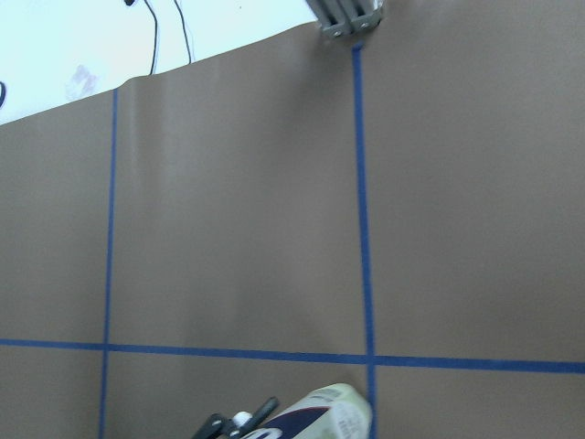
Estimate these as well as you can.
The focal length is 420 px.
Prompt: Of point (508,404) and point (260,347), is the latter farther from the camera? Write 1 for yes and 0 for no.
Response: 1

Prompt: Please identify which of point (332,182) and point (456,302) is nearest the camera. Reply in plain English.
Response: Weighing point (332,182) against point (456,302) for camera distance, the nearer is point (456,302).

Prompt: Depth to point (388,377), please. Measure in metres. A rough figure will do. Reply in plain English.
Response: The camera sees point (388,377) at a depth of 0.44 m.

Prompt: In three-dimensional space, how far apart are point (456,302) and point (388,311), in metres? A rough figure will do. Reply in plain English.
Response: Measured point to point, point (456,302) and point (388,311) are 0.07 m apart.

Prompt: In this picture, how far from the camera is point (280,397), in metres? A rough figure will do. Reply in plain English.
Response: In this image, the depth of point (280,397) is roughly 0.49 m.

